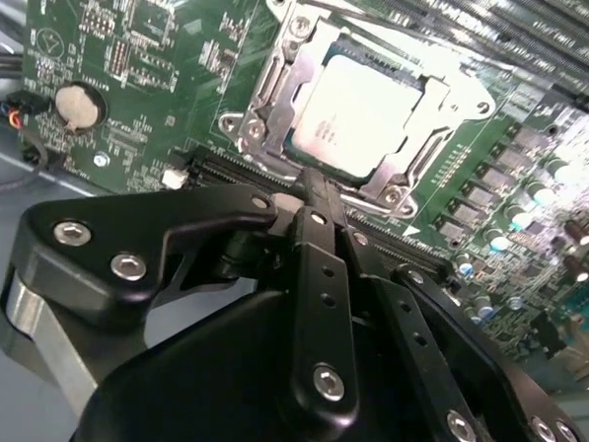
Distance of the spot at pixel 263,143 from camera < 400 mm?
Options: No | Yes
Yes
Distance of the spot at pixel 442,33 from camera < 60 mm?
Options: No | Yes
No
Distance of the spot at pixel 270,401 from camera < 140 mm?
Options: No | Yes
Yes
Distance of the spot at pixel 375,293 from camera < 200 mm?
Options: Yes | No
Yes
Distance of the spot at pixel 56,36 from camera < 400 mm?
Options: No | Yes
Yes
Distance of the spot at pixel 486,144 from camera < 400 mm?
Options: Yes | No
Yes
